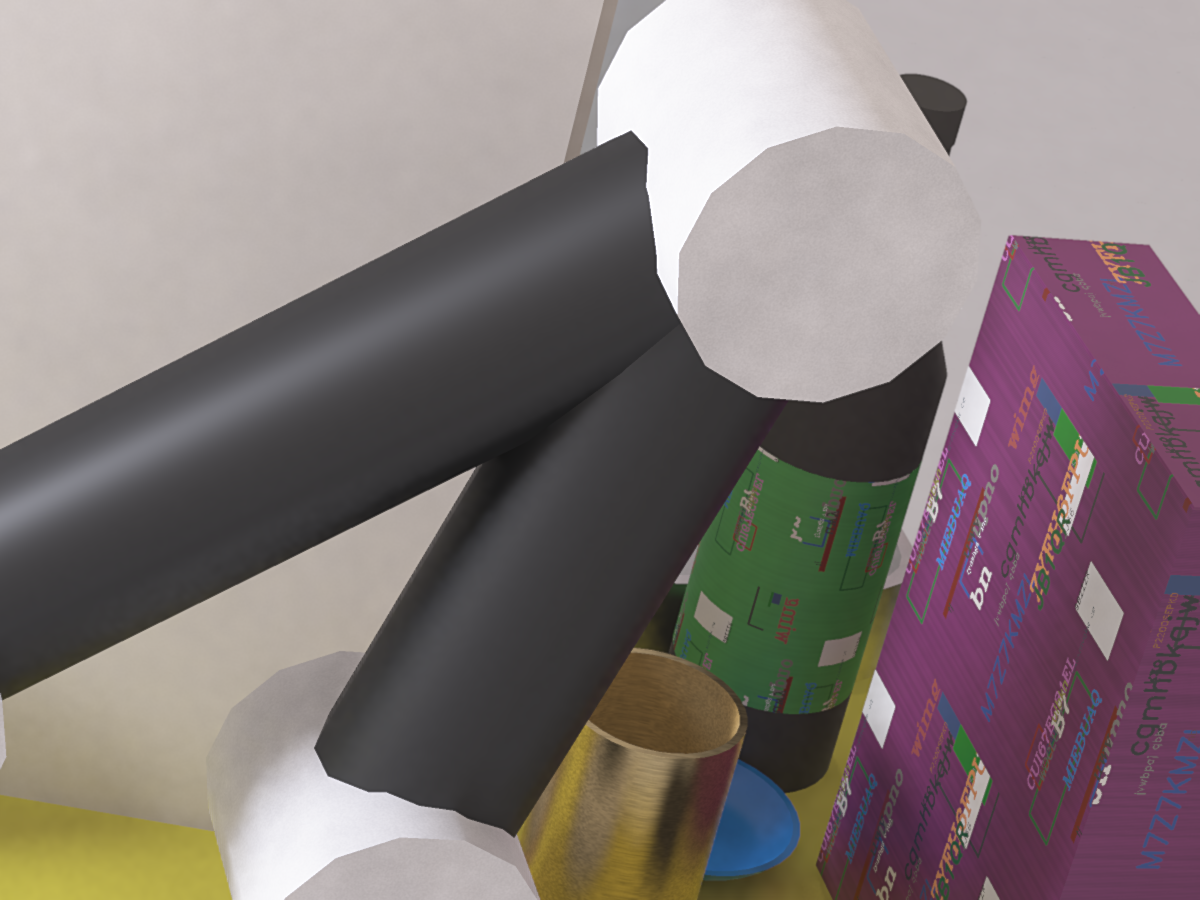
The spot at (886, 569) vs the spot at (667, 130), which is nearer the lens?
[A] the spot at (886, 569) [B] the spot at (667, 130)
Answer: [B] the spot at (667, 130)
Compare the spot at (301, 561) with the spot at (457, 435): which one is closer to the camera?
[A] the spot at (457, 435) [B] the spot at (301, 561)
Answer: [A] the spot at (457, 435)
What depth would a depth sensor at the camera report for the mug @ (639, 787)?
[A] 0.98m [B] 1.62m
Answer: [B] 1.62m
i need the depth for the spot at (51, 493)
[A] 1.44m [B] 2.67m [C] 0.77m
Answer: [A] 1.44m
Length of the straight line joining the mug @ (639, 787) and the spot at (51, 493)?
[A] 0.29m [B] 0.42m
Answer: [A] 0.29m
